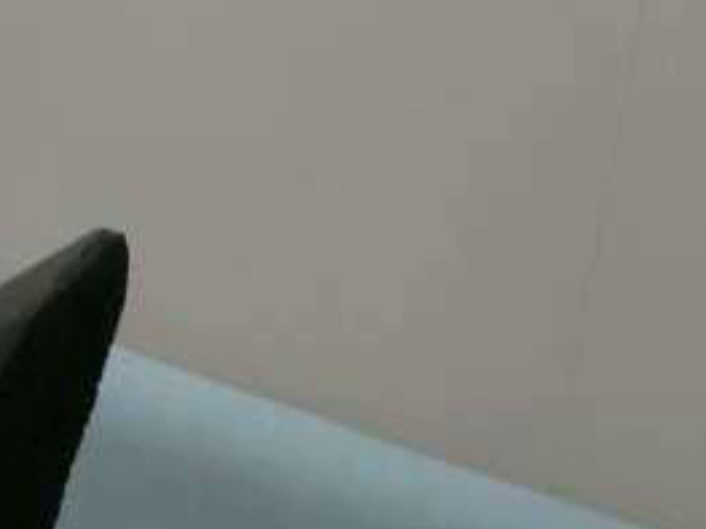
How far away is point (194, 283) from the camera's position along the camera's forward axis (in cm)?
48.9

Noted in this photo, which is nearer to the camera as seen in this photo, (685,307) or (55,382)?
(55,382)

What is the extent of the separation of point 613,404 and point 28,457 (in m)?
0.39

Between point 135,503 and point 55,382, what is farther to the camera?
point 135,503

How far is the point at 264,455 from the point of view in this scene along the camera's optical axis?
38.7 cm

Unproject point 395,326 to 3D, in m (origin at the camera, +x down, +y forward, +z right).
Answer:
(0.025, 0.467, 0.023)

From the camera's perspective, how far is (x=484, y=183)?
0.46m

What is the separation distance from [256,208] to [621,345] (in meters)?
0.20

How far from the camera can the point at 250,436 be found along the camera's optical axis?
394mm

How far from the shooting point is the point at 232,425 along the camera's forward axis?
0.40 metres

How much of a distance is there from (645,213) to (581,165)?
0.04 meters

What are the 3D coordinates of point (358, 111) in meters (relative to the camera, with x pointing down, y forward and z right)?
(-0.062, 0.473, 0.003)

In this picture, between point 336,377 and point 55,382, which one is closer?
point 55,382

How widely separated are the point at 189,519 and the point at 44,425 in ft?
0.95

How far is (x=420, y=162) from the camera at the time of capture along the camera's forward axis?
0.47m

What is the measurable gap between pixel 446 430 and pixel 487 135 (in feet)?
0.39

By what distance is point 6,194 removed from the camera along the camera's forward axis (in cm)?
51.0

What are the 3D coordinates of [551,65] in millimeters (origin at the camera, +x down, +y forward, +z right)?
(-78, 456, 105)

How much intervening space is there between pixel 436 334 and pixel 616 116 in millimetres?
127

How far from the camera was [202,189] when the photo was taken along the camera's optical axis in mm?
489

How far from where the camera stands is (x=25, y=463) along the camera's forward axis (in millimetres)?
96
